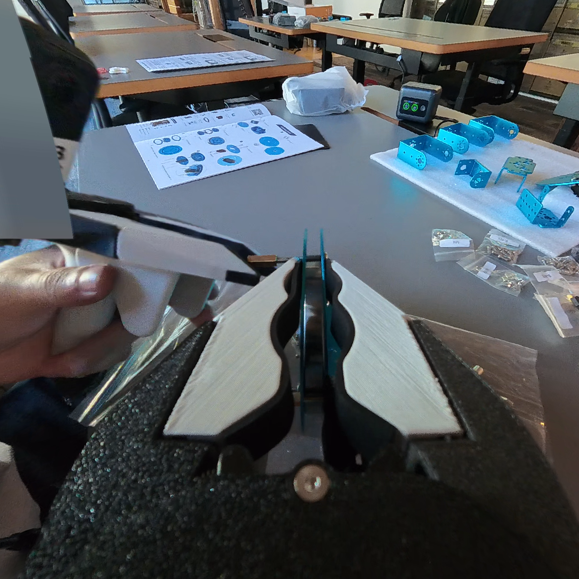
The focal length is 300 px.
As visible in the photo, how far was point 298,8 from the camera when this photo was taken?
261.7cm

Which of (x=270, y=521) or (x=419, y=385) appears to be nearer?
(x=270, y=521)

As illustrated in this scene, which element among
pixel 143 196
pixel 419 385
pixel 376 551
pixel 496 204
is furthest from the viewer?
pixel 143 196

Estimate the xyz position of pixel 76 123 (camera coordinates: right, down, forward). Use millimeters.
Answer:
(-128, -102, 198)

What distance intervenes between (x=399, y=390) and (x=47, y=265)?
0.181m

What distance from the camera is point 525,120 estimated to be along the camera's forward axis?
8.791 feet

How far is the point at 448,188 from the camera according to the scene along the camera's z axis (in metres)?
0.403

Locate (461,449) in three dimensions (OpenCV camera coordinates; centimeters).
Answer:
(3.5, 3.2, 5.7)

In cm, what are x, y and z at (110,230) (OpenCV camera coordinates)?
(-7.9, -2.6, 14.3)

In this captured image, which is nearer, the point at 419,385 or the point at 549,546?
the point at 549,546

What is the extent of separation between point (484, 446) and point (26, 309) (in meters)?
0.202

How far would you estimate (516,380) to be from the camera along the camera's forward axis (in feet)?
0.679

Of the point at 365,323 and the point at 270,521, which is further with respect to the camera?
the point at 365,323

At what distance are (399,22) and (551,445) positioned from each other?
2627 millimetres

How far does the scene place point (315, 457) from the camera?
0.187m

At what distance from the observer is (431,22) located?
1913 millimetres

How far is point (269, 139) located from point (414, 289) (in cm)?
42.7

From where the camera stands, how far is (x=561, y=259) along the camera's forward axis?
29.1 centimetres

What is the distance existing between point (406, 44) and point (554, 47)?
10.086 feet

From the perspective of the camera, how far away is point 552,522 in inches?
1.79

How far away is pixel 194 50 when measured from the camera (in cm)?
131.0

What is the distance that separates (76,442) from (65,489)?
15.11 inches

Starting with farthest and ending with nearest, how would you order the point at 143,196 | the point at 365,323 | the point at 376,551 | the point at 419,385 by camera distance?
the point at 143,196 → the point at 365,323 → the point at 419,385 → the point at 376,551
